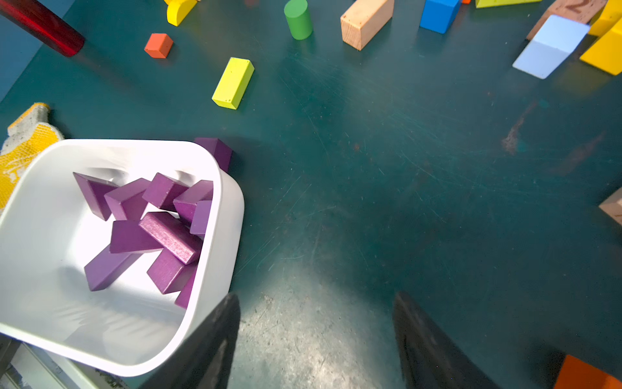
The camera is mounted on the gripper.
The blue block at (443, 17): move left or right to align with the gripper?
(A) left
(B) right
A
Given that the purple brick at (94, 187) won't move, must the green cylinder go left or right to reach it?
(A) right
(B) left
B
right or left: where does the pale wooden block at (368, 15) have to go to get to the purple brick at (94, 187)?
(A) right
(B) left
B
To land on the blue block at (443, 17), should the purple brick at (94, 187) move up or down on screen?
(A) up
(B) down
A
Image-space vertical direction needed to move the purple brick at (94, 187) onto the green cylinder: up or down?
(A) up
(B) down
A
